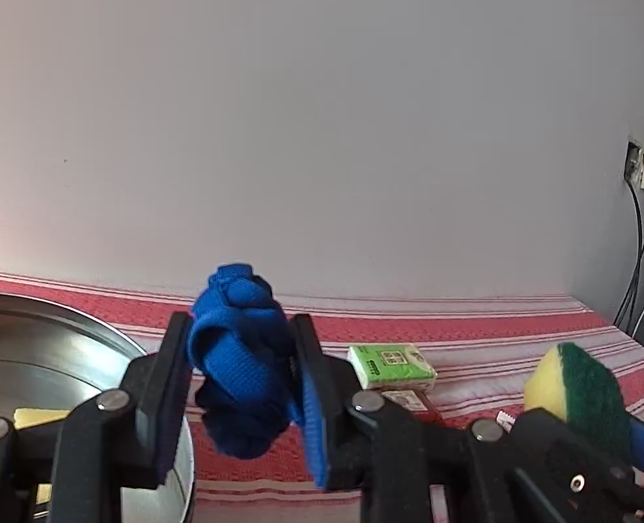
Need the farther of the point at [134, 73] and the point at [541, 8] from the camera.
the point at [541, 8]
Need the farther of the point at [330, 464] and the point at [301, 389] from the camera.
the point at [301, 389]
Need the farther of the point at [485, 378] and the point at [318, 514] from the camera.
the point at [485, 378]
